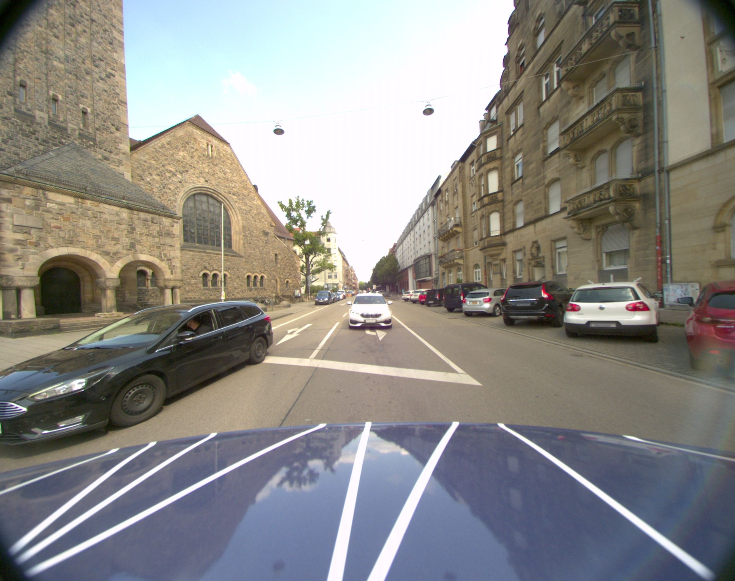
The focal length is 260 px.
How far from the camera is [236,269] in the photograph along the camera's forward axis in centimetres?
2898

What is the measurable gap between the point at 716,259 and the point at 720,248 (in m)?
0.36

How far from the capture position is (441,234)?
34.7 metres

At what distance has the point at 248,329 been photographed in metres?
5.61

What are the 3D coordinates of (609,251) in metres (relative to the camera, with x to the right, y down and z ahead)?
(11.63, -2.02, 12.47)

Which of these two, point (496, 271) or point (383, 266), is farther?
point (383, 266)

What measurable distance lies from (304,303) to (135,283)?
1804 cm

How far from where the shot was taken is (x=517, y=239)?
19.5 m

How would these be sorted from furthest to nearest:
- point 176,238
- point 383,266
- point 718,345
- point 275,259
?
point 383,266
point 275,259
point 176,238
point 718,345

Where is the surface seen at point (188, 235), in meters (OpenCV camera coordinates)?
(-17.50, -5.58, 25.05)

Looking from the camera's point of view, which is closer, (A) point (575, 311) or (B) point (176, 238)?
(A) point (575, 311)

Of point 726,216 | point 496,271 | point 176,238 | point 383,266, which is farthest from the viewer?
point 383,266

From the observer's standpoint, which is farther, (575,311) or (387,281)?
(387,281)

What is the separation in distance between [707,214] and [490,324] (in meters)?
7.77

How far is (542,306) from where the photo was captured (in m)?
8.72

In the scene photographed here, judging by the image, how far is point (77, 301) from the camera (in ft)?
56.1

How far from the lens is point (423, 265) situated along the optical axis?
4772cm

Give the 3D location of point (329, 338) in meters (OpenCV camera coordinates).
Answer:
(-1.41, 1.61, 9.25)

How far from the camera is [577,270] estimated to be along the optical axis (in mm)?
14088

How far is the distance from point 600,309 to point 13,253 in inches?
842

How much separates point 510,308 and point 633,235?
282 inches

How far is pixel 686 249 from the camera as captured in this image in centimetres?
932

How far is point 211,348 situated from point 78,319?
16684 mm
